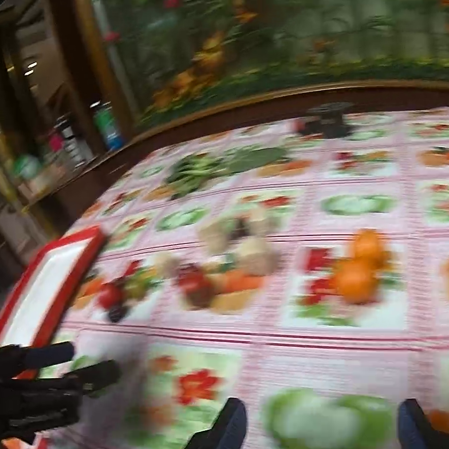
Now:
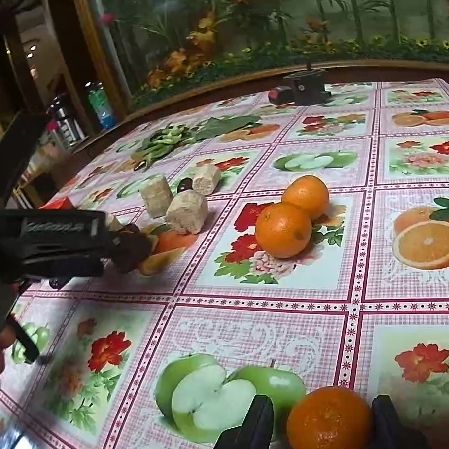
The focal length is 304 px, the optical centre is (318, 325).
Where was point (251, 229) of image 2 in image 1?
[316, 274]
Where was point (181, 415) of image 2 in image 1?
[293, 440]
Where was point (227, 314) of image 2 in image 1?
[318, 352]
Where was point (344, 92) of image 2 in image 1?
[364, 123]
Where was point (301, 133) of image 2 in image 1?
[336, 172]
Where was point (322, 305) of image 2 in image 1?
[395, 343]
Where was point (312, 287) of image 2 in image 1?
[384, 328]
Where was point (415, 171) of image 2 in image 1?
[448, 217]
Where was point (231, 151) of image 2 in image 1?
[272, 188]
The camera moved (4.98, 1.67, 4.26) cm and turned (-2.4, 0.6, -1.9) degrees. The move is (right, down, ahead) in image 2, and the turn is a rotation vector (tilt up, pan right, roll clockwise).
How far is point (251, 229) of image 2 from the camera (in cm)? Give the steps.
Match in image 1: (316, 274)
Lens distortion: too large to triangulate
Depth by eye ~ 21.9 cm
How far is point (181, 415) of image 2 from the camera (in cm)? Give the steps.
Match in image 1: (293, 440)
Lens distortion: too large to triangulate
Depth by eye ~ 14.1 cm
